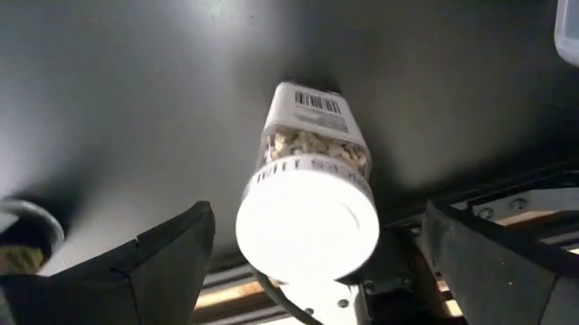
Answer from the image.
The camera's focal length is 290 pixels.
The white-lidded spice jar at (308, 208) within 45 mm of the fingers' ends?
yes
